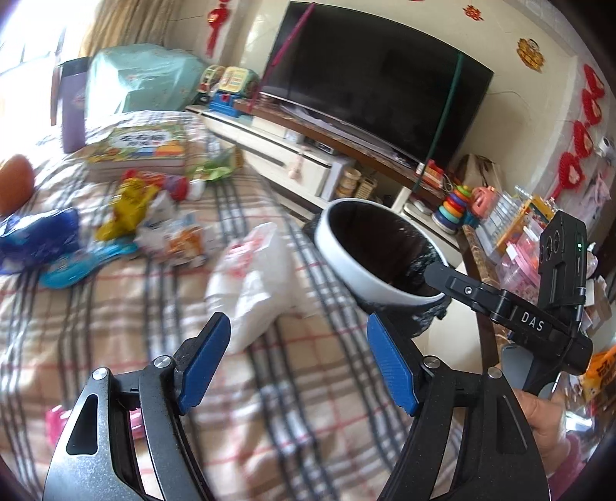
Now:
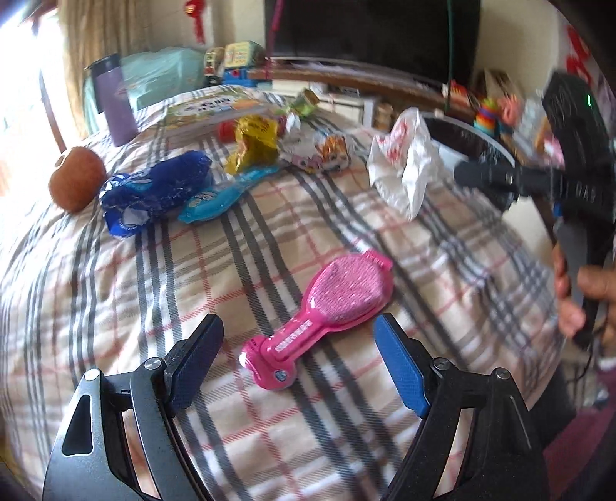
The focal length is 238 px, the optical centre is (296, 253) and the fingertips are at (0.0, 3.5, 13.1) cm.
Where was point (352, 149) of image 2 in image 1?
[214, 245]
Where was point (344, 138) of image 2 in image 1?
[204, 231]
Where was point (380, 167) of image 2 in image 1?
[224, 280]
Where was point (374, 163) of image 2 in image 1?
[221, 273]
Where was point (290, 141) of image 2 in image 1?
[151, 223]
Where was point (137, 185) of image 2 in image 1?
[16, 239]
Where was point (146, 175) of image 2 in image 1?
[27, 228]
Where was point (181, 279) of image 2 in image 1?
[29, 334]
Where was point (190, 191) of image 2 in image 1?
[57, 252]
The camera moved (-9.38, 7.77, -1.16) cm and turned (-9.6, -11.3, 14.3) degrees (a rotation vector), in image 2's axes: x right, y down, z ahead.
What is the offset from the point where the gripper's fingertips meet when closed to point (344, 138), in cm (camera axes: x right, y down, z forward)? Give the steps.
In image 1: (204, 231)
Lens distortion: too large to triangulate
Depth: about 21.1 cm
Right of the camera: about 4.8 cm
Down from the camera: about -11.3 cm
From the fingertips = (right, down, depth) - fingertips = (4.8, -11.3, 21.1) - (0.0, 3.5, 13.1) = (4.8, -14.8, 8.0) cm
Between the fingers? no
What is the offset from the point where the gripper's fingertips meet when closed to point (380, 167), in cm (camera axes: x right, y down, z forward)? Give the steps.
In image 1: (224, 280)
Lens distortion: too large to triangulate
Depth: about 19.2 cm
Right of the camera: about 7.4 cm
Down from the camera: about -7.6 cm
From the fingertips = (right, down, depth) - fingertips = (7.4, -7.6, 19.2) - (0.0, 3.5, 13.1) = (7.4, -11.1, 6.1) cm
Between the fingers? no
